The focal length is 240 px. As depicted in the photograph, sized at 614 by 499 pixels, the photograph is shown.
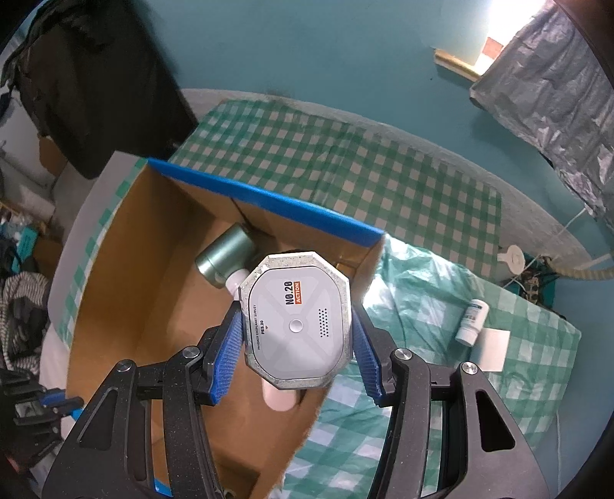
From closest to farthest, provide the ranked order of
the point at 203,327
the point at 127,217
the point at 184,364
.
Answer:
the point at 184,364, the point at 127,217, the point at 203,327

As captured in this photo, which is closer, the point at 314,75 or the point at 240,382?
the point at 240,382

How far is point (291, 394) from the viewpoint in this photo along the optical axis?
0.193m

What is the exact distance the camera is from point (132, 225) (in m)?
0.197

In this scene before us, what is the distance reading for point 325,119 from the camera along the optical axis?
0.717 metres

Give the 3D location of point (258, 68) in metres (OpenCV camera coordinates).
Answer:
(-0.130, -0.613, 0.625)

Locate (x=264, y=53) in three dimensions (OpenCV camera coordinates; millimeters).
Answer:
(-104, -619, 557)

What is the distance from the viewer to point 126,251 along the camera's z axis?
198 mm

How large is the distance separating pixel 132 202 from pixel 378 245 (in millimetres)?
220

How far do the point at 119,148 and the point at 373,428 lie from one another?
3.945 ft

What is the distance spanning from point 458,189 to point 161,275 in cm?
80.3

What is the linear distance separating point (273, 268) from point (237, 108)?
902 millimetres

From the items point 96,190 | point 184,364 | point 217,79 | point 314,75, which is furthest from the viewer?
point 217,79

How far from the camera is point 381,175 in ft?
2.139

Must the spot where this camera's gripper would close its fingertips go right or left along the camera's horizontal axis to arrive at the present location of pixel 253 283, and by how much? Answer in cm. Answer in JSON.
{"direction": "left", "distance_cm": 2.2}

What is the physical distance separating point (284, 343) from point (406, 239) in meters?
0.582

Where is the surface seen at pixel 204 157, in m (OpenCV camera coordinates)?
(-0.330, -0.324, 0.754)

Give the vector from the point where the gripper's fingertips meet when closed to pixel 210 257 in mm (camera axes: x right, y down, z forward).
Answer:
(-87, -27, 94)

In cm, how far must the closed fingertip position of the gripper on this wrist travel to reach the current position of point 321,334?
2.5

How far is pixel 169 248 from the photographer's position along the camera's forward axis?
26.6cm

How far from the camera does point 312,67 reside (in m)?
0.557

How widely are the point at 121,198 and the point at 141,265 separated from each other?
189 millimetres

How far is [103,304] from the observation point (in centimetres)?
18.1

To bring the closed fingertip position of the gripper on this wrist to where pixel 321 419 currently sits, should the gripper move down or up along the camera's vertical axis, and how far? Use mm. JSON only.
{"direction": "down", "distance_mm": 145}

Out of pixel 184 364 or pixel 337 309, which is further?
pixel 337 309

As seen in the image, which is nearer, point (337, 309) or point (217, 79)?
point (337, 309)

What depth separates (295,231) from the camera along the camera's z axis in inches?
7.91
